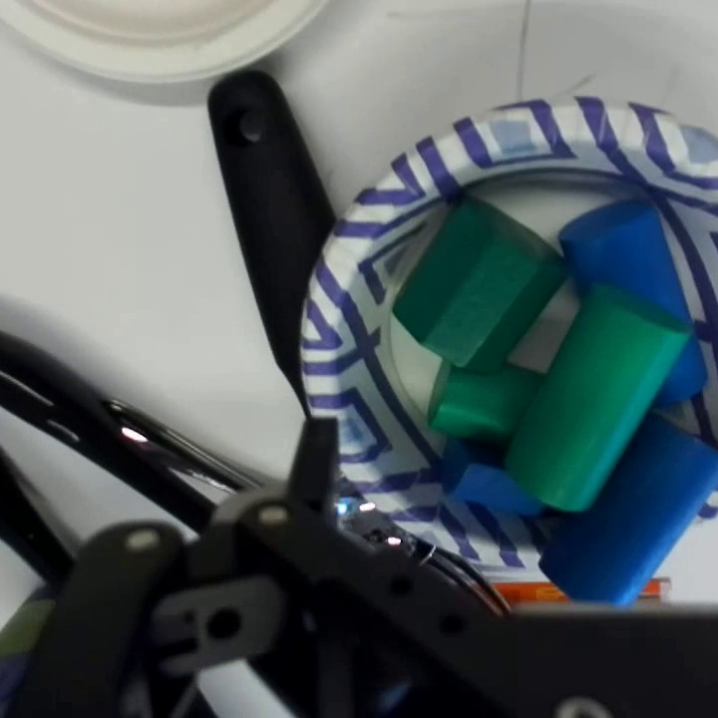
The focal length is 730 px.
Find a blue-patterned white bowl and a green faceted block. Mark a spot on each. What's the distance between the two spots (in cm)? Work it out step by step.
Blue-patterned white bowl: at (578, 141), depth ≈ 19.7 cm
Green faceted block: at (491, 272), depth ≈ 20.8 cm
Offset in the image plane ≈ 4.1 cm
Depth offset = 20.8 - 19.7 = 1.1 cm
Total distance = sqrt(offset in the image plane^2 + depth offset^2) = sqrt(4.1^2 + 1.1^2) = 4.2 cm
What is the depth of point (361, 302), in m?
0.23
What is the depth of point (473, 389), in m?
0.23
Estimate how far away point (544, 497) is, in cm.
21.2
